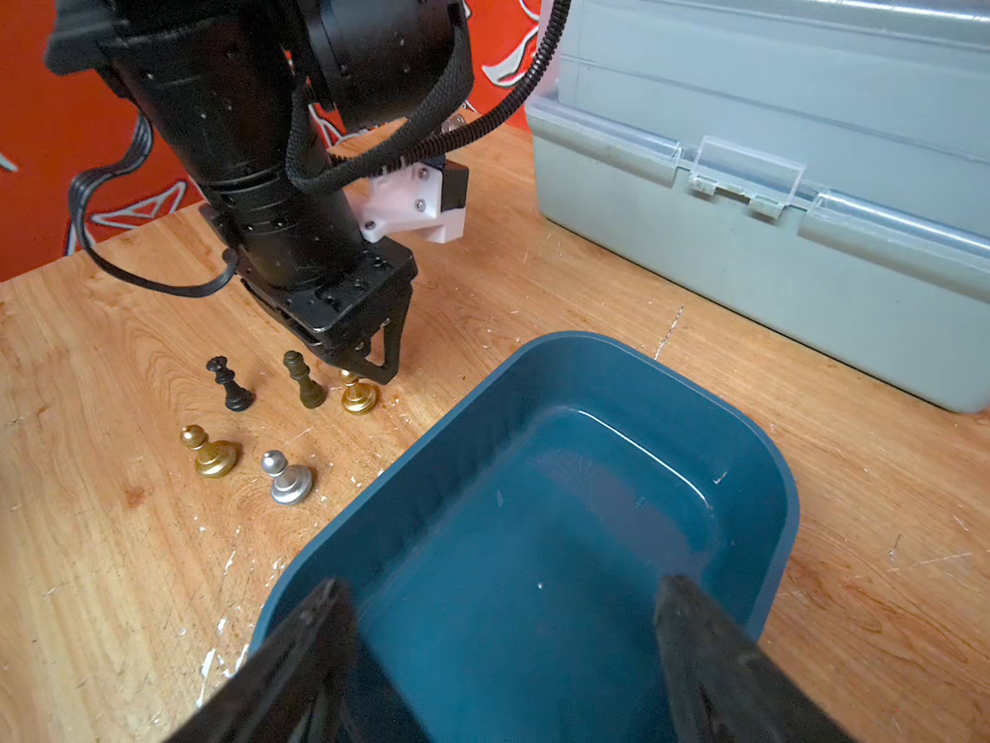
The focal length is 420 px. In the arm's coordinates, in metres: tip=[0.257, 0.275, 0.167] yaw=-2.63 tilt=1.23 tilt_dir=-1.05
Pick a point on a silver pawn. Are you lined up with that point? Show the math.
Silver pawn: pixel (291, 475)
Spot straight below the gripper: (509, 700)
Error right in the image ~ -0.141 m
Error up in the image ~ 0.107 m
Image right, in the arm's axes = (cos(yaw), sin(yaw)) = (cos(-2.63), sin(-2.63)) = (-0.872, -0.490)
Image up, in the arm's axes = (-sin(yaw), cos(yaw)) = (0.490, -0.872)
Move = error right * image right + error up * image up = -0.141 * (-0.872, -0.490) + 0.107 * (0.490, -0.872) = (0.175, -0.024) m
Goal = tip + move = (0.257, 0.275) + (0.175, -0.024) = (0.432, 0.251) m
Distance to move = sqrt(0.175**2 + (-0.024)**2) = 0.177 m
Lined up (within 0.02 m)? 0.177 >= 0.02, so no
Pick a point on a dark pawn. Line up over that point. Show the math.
Dark pawn: pixel (238, 398)
Spot straight below the gripper: (509, 700)
Error right in the image ~ -0.206 m
Error up in the image ~ 0.168 m
Image right, in the arm's axes = (cos(yaw), sin(yaw)) = (cos(-2.63), sin(-2.63)) = (-0.872, -0.490)
Image up, in the arm's axes = (-sin(yaw), cos(yaw)) = (0.490, -0.872)
Move = error right * image right + error up * image up = -0.206 * (-0.872, -0.490) + 0.168 * (0.490, -0.872) = (0.262, -0.046) m
Goal = tip + move = (0.257, 0.275) + (0.262, -0.046) = (0.519, 0.229) m
Distance to move = sqrt(0.262**2 + (-0.046)**2) = 0.266 m
Lined up to begin with (within 0.02 m)? 0.266 >= 0.02, so no
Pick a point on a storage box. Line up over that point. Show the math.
Storage box: pixel (848, 163)
Spot straight below the gripper: (509, 700)
Error right in the image ~ 0.218 m
Error up in the image ~ 0.243 m
Image right, in the arm's axes = (cos(yaw), sin(yaw)) = (cos(-2.63), sin(-2.63)) = (-0.872, -0.490)
Image up, in the arm's axes = (-sin(yaw), cos(yaw)) = (0.490, -0.872)
Move = error right * image right + error up * image up = 0.218 * (-0.872, -0.490) + 0.243 * (0.490, -0.872) = (-0.071, -0.319) m
Goal = tip + move = (0.257, 0.275) + (-0.071, -0.319) = (0.186, -0.044) m
Distance to move = sqrt((-0.071)**2 + (-0.319)**2) = 0.327 m
Lined up to begin with (within 0.02 m)? 0.327 >= 0.02, so no
